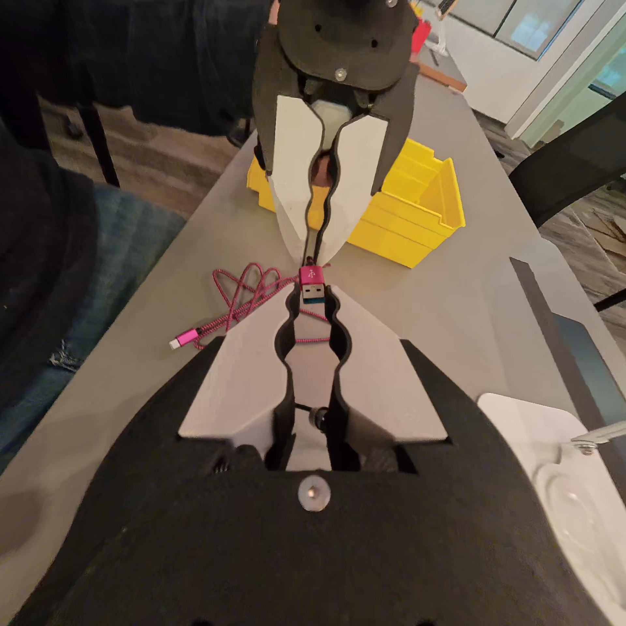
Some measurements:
[request] How far off is pixel x=69, y=284 from whoever took this picture (millimetres)?
[reply] 250 millimetres
[request] What's the extra depth of the yellow bin located at x=413, y=220 beyond pixel x=76, y=214 (millimetres)?
[reply] 75 millimetres
[request] Along the viewing direction, how far away is pixel x=494, y=242 (millimetres)?
[reply] 566 millimetres
[request] Which is further into the scene, pixel x=268, y=328 or pixel x=53, y=540?
[reply] pixel x=53, y=540
